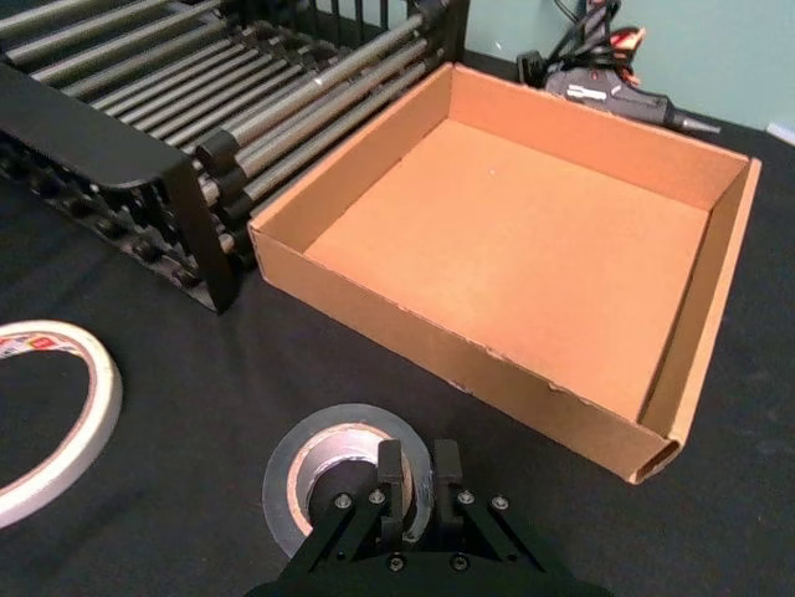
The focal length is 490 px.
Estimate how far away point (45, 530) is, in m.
0.184
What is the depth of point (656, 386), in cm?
22.7
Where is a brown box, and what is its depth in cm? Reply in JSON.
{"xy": [531, 243], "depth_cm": 28.5}
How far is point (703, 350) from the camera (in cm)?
19.1
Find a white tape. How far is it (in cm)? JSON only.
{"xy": [31, 491], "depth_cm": 18.2}
